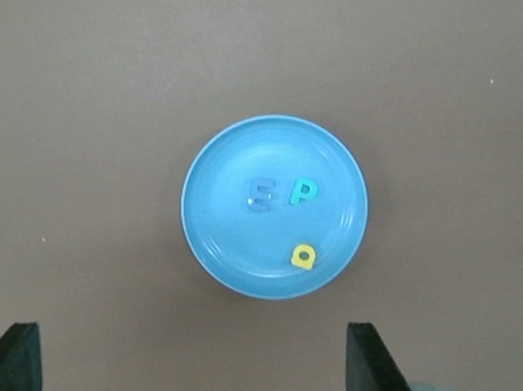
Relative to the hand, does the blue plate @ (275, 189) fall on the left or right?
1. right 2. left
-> 1
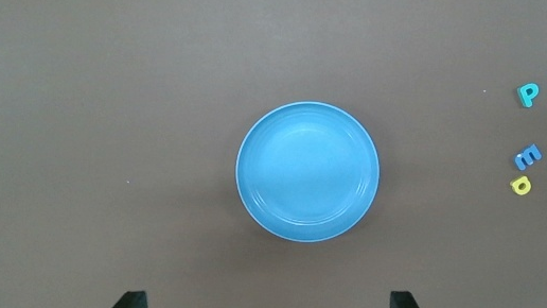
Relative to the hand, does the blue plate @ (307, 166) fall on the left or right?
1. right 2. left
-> 1
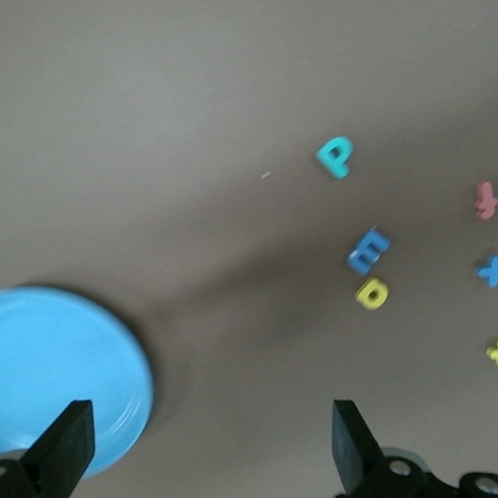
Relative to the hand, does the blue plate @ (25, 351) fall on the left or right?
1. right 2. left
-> 2
